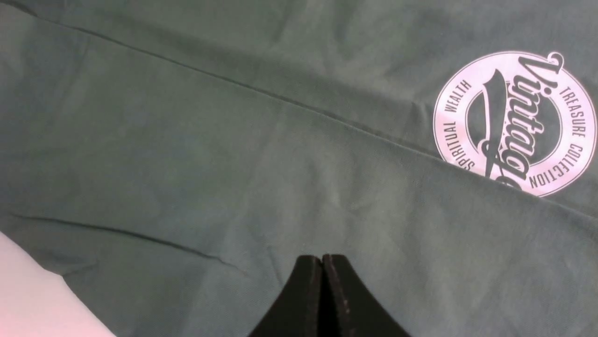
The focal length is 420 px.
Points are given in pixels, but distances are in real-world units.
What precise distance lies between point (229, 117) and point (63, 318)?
0.16 meters

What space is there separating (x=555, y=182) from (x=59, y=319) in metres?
0.29

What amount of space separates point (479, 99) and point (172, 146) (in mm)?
185

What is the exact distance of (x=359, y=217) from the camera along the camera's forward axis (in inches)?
9.37

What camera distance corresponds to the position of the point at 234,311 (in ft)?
0.78

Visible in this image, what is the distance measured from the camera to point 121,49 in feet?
0.94

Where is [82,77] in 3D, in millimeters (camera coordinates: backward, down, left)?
(-286, -66, 151)

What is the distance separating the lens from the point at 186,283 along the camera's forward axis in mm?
247

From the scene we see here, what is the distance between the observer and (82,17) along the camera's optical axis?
0.969 feet

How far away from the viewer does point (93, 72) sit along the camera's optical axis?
286 mm

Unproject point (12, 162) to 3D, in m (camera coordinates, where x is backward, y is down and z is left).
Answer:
(-0.282, -0.009, 0.196)

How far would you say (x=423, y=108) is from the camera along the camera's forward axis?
9.60 inches

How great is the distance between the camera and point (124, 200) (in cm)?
26.4

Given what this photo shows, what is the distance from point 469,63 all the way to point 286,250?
150 millimetres

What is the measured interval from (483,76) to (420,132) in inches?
1.90

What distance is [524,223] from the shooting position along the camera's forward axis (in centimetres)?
22.3

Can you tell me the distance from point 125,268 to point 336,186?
0.14 metres

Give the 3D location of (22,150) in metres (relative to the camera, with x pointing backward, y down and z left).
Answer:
(-0.283, -0.017, 0.190)
